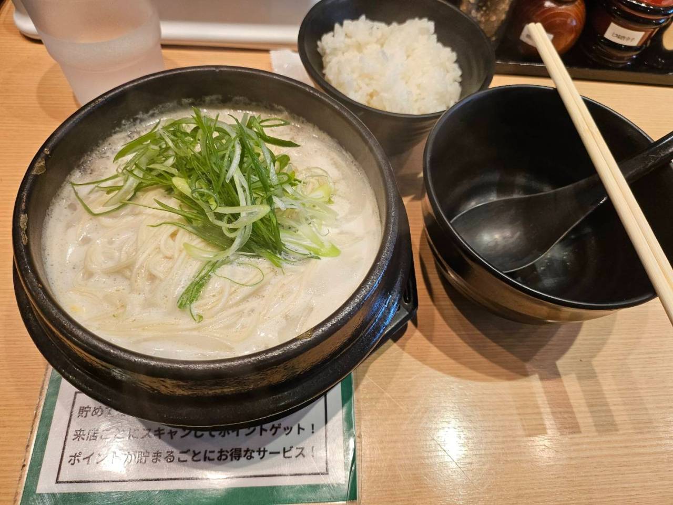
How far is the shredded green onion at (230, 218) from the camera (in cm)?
26.1
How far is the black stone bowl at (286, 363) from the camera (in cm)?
22.4
